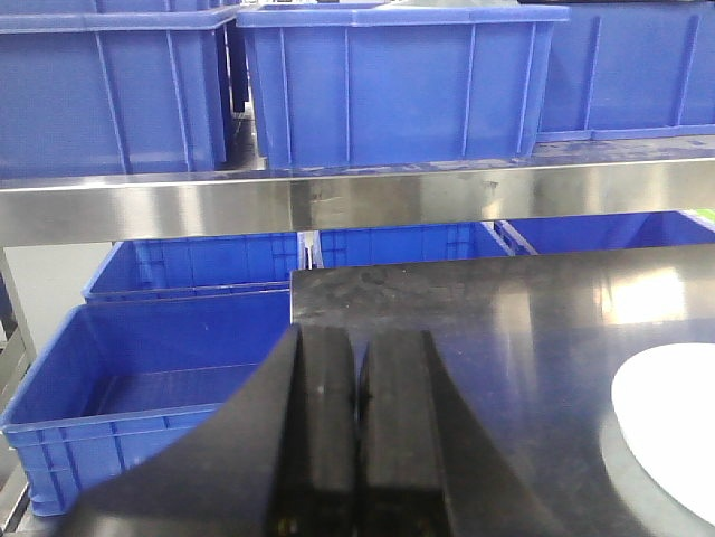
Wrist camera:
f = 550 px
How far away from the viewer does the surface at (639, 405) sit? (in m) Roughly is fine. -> 0.38 metres
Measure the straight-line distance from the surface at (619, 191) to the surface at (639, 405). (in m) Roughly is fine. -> 0.29 metres
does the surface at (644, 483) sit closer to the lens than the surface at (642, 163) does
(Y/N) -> Y
